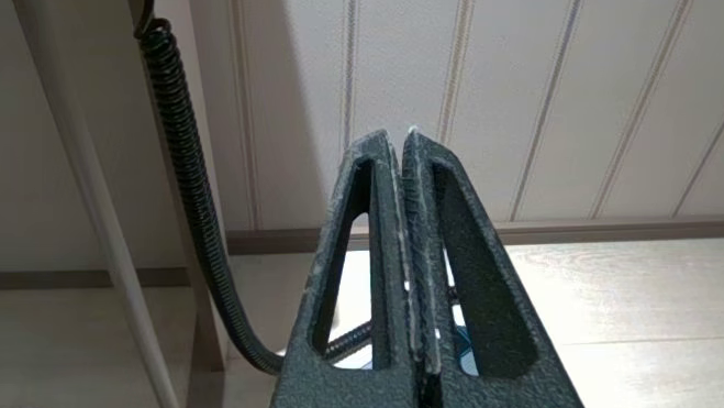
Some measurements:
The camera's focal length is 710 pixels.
Depth of pixel (675, 333) from the viewer? Give it in inches.
roughly 40.7 in
What's the depth to pixel (665, 125)? Give it in inches.
roughly 38.0 in
what is distance of pixel (722, 401) to the camera
Give it in inches.
roughly 38.2 in
